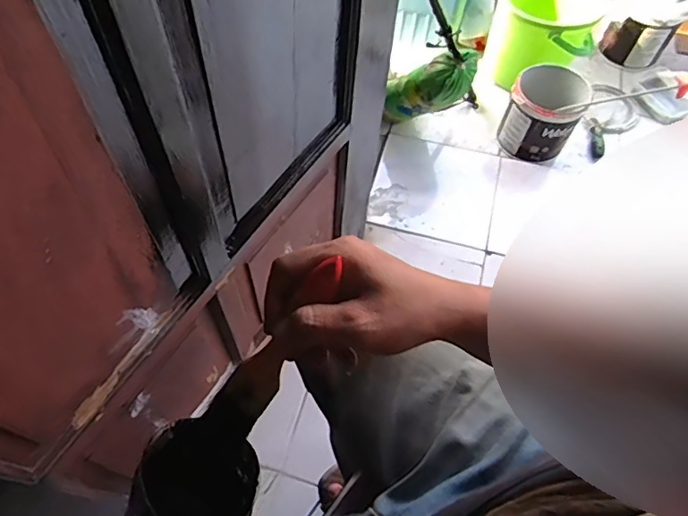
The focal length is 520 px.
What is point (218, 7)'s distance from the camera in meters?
0.397

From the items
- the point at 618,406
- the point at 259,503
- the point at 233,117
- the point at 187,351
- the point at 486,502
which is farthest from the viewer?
the point at 618,406

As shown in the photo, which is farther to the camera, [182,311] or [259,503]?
[259,503]

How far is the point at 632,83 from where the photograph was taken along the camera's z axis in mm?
1522

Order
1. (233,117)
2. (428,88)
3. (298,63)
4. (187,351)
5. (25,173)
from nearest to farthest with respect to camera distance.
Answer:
1. (25,173)
2. (233,117)
3. (298,63)
4. (187,351)
5. (428,88)

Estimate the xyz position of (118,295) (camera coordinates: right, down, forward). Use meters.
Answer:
(-0.213, 0.035, 0.477)

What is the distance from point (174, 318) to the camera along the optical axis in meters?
0.591

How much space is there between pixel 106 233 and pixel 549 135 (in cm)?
114.0

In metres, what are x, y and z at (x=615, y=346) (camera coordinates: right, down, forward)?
(0.715, 0.233, 1.477)

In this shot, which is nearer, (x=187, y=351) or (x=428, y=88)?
(x=187, y=351)

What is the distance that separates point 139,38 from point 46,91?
0.236 ft

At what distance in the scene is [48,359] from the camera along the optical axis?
1.460ft

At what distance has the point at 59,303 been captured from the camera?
41.7cm

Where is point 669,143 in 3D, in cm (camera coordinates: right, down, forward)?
(86.8, -31.0, 148.6)

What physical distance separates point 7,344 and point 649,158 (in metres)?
1.597

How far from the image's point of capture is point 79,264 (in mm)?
411

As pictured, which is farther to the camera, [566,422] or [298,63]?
[566,422]

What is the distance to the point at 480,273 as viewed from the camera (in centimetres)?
121.7

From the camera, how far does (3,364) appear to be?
0.397 metres

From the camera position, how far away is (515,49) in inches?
53.44

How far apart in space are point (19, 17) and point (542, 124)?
1.212 meters

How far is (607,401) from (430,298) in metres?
1.416

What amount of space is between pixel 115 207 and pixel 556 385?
1.371 metres
